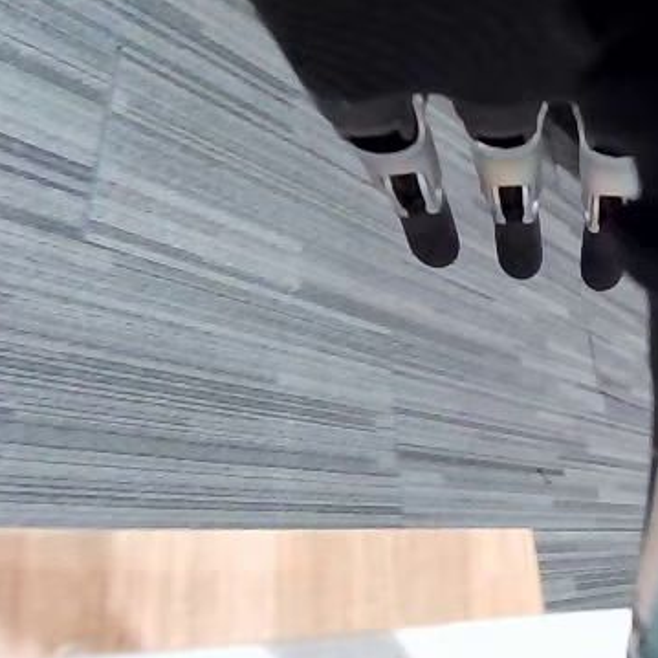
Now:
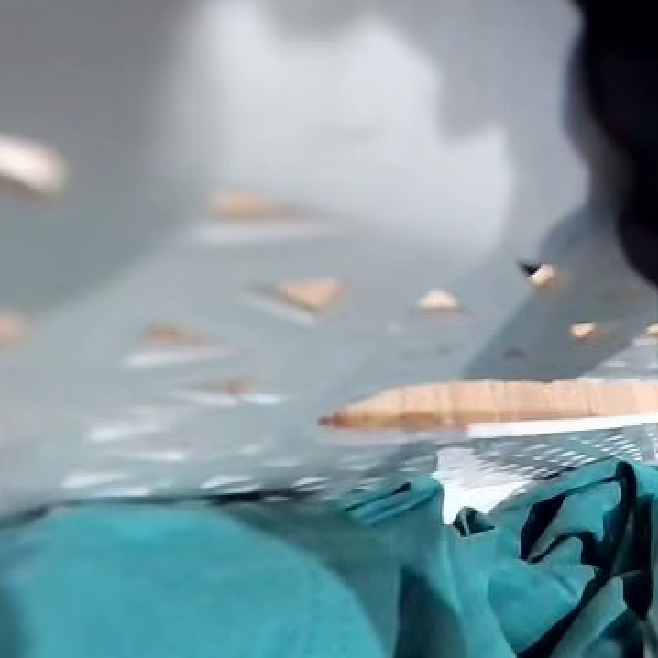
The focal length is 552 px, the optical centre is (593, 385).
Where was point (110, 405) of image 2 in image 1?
out of view
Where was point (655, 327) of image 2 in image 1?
out of view
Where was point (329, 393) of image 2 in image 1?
out of view
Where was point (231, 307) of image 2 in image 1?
out of view
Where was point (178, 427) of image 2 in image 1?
out of view
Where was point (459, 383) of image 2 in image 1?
out of view
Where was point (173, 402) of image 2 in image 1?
out of view
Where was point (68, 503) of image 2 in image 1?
out of view
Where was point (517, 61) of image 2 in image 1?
out of view
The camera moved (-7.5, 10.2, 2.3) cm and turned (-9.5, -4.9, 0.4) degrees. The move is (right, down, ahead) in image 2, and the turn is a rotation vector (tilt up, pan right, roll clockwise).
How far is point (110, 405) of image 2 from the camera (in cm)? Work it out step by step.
Match in image 1: out of view, so can't triangulate
Estimated depth: about 8.1 cm
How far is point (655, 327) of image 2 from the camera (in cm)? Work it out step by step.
Match in image 1: out of view, so can't triangulate
Estimated depth: about 10.8 cm
